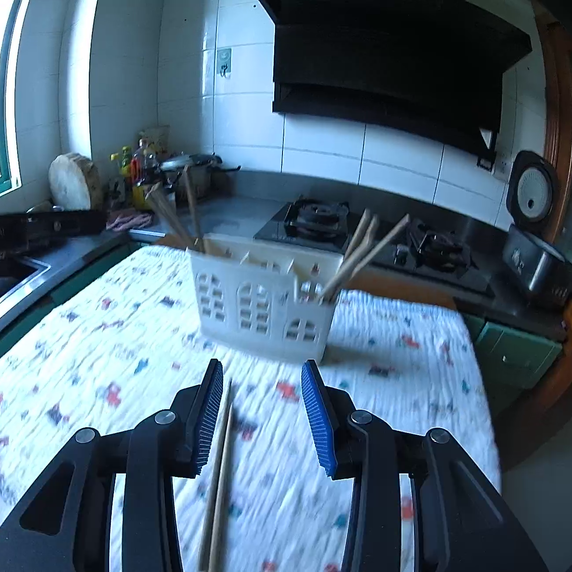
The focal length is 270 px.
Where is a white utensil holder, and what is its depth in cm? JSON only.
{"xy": [259, 292], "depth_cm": 32.1}
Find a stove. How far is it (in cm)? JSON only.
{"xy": [423, 251], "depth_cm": 74.0}
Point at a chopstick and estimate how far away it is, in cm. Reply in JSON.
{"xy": [207, 523], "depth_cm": 18.8}
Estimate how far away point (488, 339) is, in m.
0.552
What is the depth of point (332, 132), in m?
0.905
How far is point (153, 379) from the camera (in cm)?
33.5
